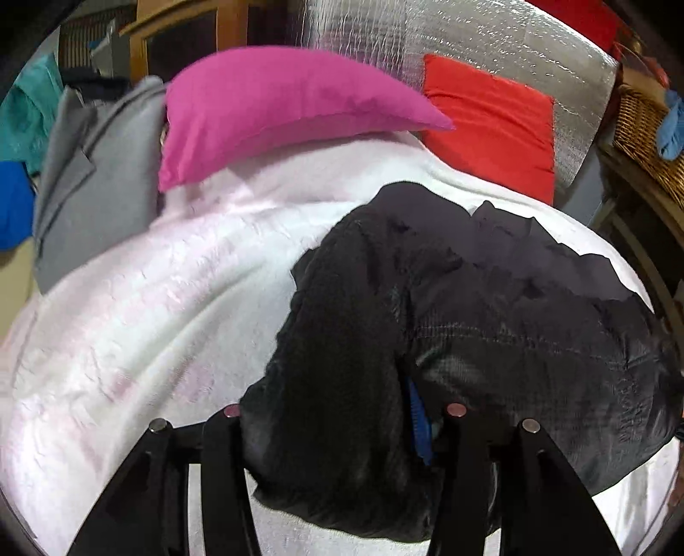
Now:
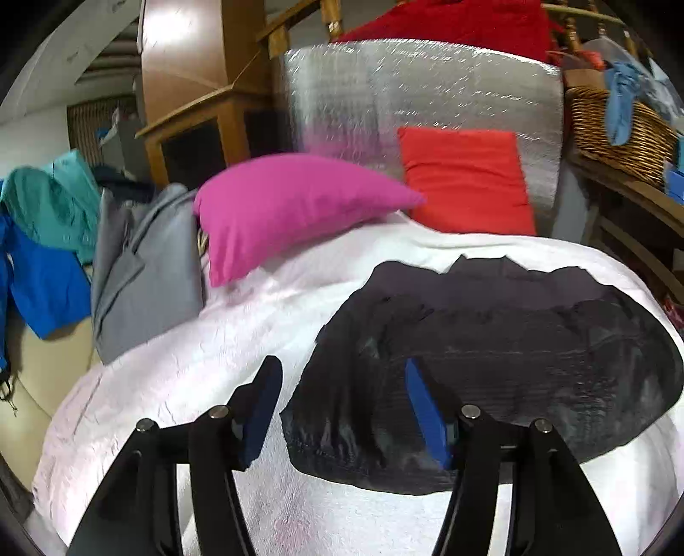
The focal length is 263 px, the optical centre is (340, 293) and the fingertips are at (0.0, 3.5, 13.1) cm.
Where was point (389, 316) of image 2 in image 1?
[410, 253]
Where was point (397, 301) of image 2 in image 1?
[421, 235]
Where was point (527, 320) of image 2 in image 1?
[574, 307]
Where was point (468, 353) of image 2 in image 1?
[518, 339]
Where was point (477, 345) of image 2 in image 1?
[529, 329]
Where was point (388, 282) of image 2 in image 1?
[403, 209]
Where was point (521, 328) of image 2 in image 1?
[571, 316]
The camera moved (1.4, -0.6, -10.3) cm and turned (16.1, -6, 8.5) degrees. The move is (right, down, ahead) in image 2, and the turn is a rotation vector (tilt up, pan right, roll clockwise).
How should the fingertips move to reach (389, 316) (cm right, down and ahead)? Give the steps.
Same point in image 1: (410, 253)
Lens distortion: small
Corrected for the turn = (410, 253) rotated by (-16.1, 6, -8.5) degrees = (438, 315)
Shift in x = 438 - 389 = 49 px
Pixels from centre = 438 - 340 = 98 px
Depth = (focal length * move right - pixels from centre * move ahead) / shift = (263 * 1.4 - 98 * (-10.3)) / 49 = (368.2 - (-1009.4)) / 49 = 1377.6 / 49 = 28.1 cm
Right of the camera = (x - centre x) * depth / focal length = (389 - 340) * 28.1 / 263 = 5.2 cm
Down from the camera = (y - centre y) * depth / focal length = (316 - 293) * 28.1 / 263 = 2.5 cm
From the fingertips = (right, down, depth) - fingertips = (5.2, 2.5, 28.1) - (0.0, 3.5, 13.1) = (5.2, -1.0, 15.0) cm
Would closing now pinch that exact spot? no
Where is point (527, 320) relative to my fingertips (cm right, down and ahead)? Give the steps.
Same point in image 1: (574, 307)
Lens distortion: too large to triangulate
Estimated depth: about 23.9 cm
Right of the camera: about 20.9 cm
Down from the camera: about 3.1 cm
From the fingertips = (right, down, depth) - fingertips = (20.9, 3.1, 23.9) - (0.0, 3.5, 13.1) = (20.9, -0.4, 10.8) cm
Would closing now pinch that exact spot? no
